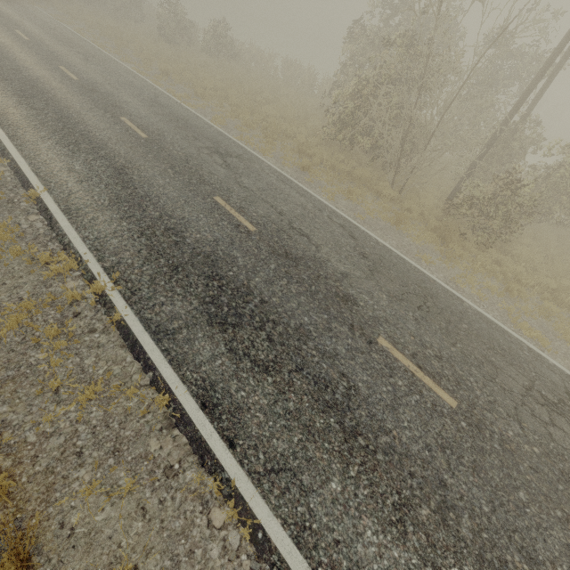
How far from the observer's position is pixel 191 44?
78.6 ft

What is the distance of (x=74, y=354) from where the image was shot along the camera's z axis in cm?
447

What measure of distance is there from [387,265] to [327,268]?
6.67 ft

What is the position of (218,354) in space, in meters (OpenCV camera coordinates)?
(-1.13, 1.19, 4.85)

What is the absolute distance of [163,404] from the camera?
4.18 meters

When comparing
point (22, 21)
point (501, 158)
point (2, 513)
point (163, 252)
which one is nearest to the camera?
point (2, 513)

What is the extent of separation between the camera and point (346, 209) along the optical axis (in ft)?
34.0

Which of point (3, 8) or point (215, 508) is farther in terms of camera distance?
point (3, 8)

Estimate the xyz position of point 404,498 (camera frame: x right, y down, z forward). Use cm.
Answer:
(167, 297, 397)

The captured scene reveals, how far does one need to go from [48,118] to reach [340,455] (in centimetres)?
1252

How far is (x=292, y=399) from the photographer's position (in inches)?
181

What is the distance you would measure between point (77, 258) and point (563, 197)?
16.1 meters

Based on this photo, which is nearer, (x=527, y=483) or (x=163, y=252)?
(x=527, y=483)

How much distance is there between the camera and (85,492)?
11.0 feet

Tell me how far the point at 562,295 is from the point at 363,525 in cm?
1017

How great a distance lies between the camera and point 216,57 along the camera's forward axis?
2391 cm

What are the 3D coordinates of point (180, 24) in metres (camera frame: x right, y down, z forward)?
(-8.31, -20.69, 22.64)

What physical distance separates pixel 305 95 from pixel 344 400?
2470 cm

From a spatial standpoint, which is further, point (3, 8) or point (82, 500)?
point (3, 8)

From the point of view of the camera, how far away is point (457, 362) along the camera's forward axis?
600cm

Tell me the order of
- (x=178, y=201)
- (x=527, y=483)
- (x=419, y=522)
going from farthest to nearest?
(x=178, y=201) → (x=527, y=483) → (x=419, y=522)

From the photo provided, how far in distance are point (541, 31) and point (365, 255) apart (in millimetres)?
15615

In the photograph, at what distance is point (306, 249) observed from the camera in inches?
296
